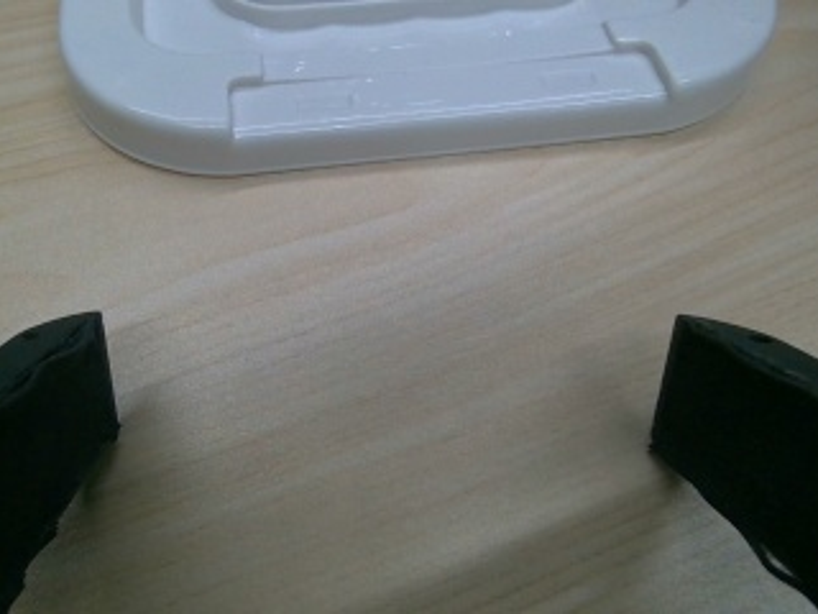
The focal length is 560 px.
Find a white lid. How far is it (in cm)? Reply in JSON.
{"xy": [433, 88], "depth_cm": 11.8}
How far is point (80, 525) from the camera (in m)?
0.090
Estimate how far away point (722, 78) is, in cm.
11.8
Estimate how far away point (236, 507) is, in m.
0.091
